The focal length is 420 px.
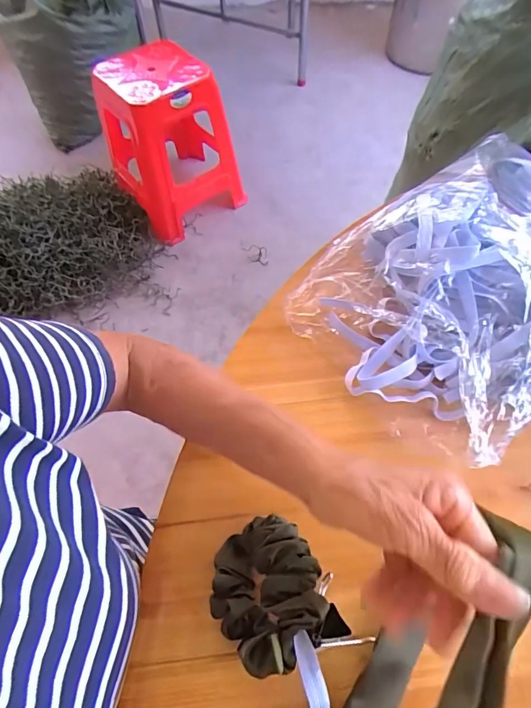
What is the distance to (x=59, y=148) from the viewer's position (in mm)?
1898

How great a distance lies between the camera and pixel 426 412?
1.240 feet

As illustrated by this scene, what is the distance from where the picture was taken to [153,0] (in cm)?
220.9

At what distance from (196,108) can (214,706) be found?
144.1 centimetres

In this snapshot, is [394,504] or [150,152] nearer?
[394,504]

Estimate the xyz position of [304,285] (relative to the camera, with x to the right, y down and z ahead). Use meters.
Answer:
(0.039, -0.068, 0.416)

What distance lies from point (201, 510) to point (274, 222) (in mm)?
1291

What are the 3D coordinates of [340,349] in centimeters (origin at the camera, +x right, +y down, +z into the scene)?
(7.3, -0.4, 41.0)

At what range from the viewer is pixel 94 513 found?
266 mm

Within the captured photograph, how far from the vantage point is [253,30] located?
2.094 metres

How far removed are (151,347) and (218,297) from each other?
3.589 feet

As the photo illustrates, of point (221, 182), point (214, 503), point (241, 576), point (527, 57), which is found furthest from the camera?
point (221, 182)

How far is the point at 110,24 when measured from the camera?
1.611 meters

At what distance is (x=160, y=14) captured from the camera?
7.242ft

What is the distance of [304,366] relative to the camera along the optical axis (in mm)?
415

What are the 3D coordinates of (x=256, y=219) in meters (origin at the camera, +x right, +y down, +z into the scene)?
(-0.031, -0.486, 1.524)

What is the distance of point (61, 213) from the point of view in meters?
1.449

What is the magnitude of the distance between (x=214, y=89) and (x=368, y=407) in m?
1.389

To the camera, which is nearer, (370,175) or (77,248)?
(77,248)

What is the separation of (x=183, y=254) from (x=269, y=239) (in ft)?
1.035

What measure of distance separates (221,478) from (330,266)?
223mm

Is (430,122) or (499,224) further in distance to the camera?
(430,122)

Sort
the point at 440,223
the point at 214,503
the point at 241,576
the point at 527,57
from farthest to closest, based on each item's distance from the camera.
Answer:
1. the point at 527,57
2. the point at 440,223
3. the point at 214,503
4. the point at 241,576
